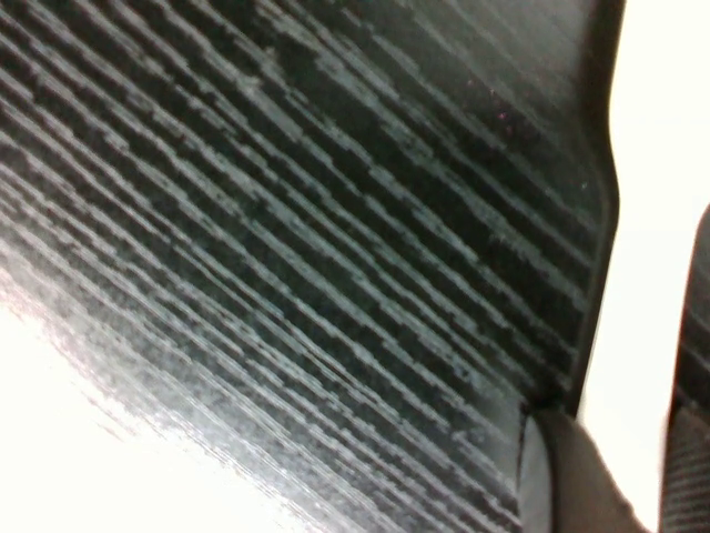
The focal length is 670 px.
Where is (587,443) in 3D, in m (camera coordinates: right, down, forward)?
(0.035, 0.024, 0.102)

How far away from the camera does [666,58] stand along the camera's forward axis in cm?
10.8

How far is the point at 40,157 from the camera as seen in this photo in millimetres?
113

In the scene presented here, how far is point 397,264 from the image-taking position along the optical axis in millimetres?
118

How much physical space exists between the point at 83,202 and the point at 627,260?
92mm

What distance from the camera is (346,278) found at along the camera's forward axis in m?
0.119

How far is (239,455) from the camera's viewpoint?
0.408 feet

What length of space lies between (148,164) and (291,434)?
0.177 ft

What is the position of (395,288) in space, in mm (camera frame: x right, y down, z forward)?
(8, 1, 119)

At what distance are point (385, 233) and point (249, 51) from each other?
37mm

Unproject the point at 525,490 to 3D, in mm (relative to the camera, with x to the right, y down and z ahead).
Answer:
(29, 35, 115)

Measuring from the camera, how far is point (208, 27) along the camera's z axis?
0.109 m

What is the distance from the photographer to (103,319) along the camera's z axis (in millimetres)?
118

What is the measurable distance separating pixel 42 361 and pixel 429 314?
69 mm

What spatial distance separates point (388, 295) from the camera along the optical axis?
11.9cm

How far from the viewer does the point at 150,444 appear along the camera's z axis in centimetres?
12.4

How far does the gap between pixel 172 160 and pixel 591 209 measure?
72 mm

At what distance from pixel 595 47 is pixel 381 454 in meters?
0.080
